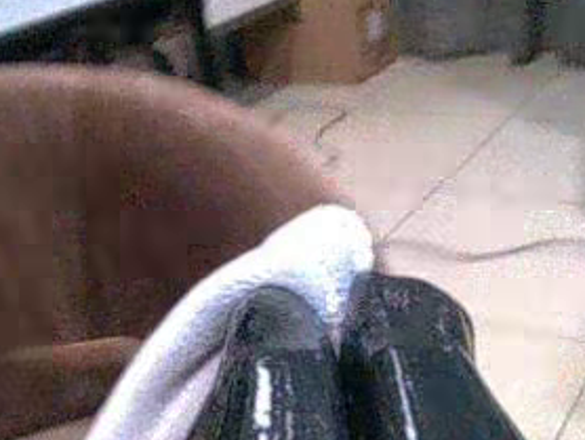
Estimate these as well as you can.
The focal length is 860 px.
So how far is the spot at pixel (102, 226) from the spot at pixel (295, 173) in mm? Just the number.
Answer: 201
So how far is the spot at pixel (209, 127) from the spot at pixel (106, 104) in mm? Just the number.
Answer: 117
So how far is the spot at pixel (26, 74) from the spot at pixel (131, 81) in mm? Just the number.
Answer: 113
